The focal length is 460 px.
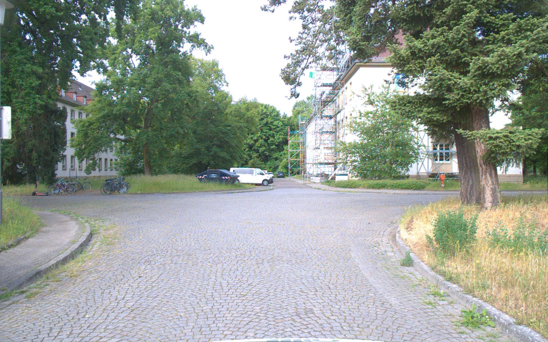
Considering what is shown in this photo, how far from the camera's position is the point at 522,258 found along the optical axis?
670cm

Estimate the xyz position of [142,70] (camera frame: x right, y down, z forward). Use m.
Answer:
(-15.44, -10.58, 52.29)

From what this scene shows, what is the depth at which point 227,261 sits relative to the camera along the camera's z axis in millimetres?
7982

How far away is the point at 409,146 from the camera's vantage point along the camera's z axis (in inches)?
1575

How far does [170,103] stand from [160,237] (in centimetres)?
4416

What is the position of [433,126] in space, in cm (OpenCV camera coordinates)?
(463, -118, 1371)

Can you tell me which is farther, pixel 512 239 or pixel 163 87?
pixel 163 87

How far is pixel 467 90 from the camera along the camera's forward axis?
38.2 feet

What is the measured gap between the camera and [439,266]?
7.06 m

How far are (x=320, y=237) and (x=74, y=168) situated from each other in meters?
70.4

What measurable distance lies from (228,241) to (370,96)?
1362 inches

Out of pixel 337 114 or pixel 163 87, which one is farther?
pixel 337 114

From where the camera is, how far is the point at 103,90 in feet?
170

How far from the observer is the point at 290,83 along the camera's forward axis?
17.5 m

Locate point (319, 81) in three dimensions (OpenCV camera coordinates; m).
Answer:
(5.42, -10.88, 60.84)

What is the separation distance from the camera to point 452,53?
38.5ft

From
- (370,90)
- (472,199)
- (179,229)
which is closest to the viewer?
(179,229)

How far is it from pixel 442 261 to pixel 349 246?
2.63 m

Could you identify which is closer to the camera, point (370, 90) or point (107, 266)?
point (107, 266)

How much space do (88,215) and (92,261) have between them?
9.88 m

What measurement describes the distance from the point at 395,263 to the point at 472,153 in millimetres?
7787

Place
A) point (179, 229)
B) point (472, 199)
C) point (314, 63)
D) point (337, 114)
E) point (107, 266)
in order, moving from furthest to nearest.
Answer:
point (337, 114) → point (314, 63) → point (472, 199) → point (179, 229) → point (107, 266)

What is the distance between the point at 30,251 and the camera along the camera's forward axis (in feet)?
29.7
